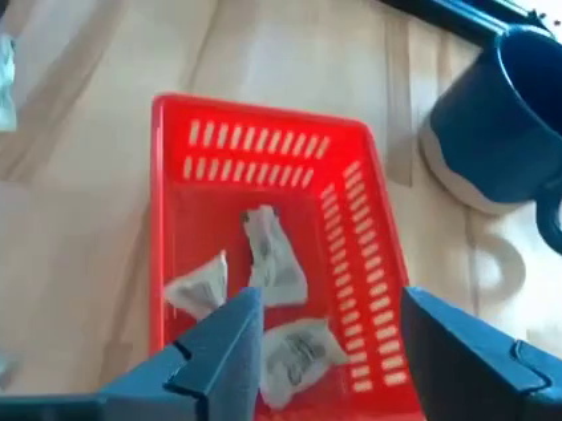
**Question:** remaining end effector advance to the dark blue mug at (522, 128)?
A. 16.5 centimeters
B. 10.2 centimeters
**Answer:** A. 16.5 centimeters

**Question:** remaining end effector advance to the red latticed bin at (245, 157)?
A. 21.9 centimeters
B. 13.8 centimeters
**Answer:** B. 13.8 centimeters

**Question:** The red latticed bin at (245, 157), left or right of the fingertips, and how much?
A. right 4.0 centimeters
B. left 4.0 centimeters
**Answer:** B. left 4.0 centimeters

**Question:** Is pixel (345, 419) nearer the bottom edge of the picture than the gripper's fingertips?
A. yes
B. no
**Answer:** A. yes

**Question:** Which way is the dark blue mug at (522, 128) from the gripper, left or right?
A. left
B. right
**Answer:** B. right

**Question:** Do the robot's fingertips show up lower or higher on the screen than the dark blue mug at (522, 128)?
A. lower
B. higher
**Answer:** A. lower

